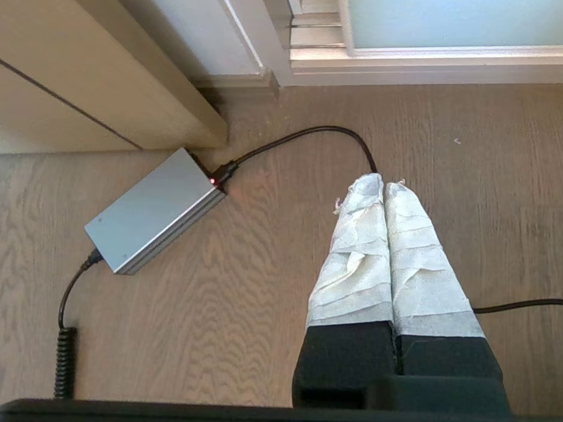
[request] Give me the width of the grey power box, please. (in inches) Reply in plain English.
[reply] The grey power box: about 4.5 inches.
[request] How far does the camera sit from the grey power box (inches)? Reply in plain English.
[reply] The depth is 26.6 inches.
